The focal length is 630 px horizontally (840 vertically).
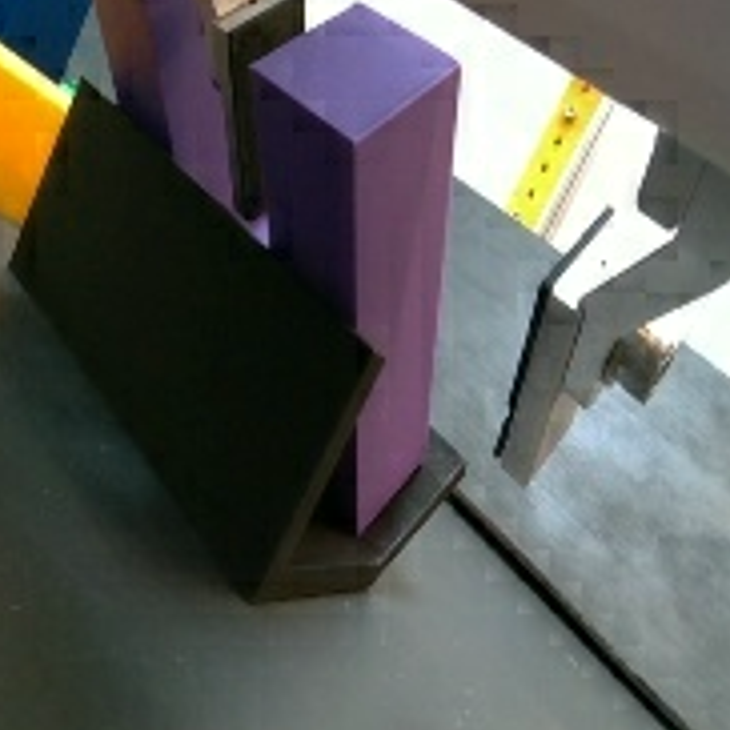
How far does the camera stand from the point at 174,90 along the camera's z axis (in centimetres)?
16.3

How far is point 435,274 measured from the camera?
154mm

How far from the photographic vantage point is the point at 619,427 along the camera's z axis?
389mm

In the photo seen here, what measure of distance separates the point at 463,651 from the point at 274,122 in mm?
133

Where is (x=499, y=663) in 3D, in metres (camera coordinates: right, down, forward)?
(0.045, 0.076, 0.208)

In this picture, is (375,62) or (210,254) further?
(210,254)

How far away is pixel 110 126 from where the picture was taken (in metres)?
0.174

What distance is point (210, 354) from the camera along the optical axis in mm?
148

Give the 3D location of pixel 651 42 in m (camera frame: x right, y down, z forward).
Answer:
(0.030, -0.026, 0.069)

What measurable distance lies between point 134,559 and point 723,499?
353 mm

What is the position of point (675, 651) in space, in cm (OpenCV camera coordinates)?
(15.5, 10.8, 31.0)

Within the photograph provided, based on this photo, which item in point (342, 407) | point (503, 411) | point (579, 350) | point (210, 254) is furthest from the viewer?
point (503, 411)

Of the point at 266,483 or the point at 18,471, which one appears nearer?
the point at 18,471

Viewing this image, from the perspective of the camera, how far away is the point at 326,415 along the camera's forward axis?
5.16 inches

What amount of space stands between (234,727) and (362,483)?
7.8 cm

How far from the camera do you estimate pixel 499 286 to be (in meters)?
0.457

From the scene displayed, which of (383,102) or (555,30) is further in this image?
(383,102)

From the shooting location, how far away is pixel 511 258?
475mm

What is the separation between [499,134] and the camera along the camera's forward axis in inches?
24.77

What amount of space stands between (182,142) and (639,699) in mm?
282

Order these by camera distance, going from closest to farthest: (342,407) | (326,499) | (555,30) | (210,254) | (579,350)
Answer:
(555,30) < (579,350) < (342,407) < (210,254) < (326,499)

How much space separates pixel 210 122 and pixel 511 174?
488mm
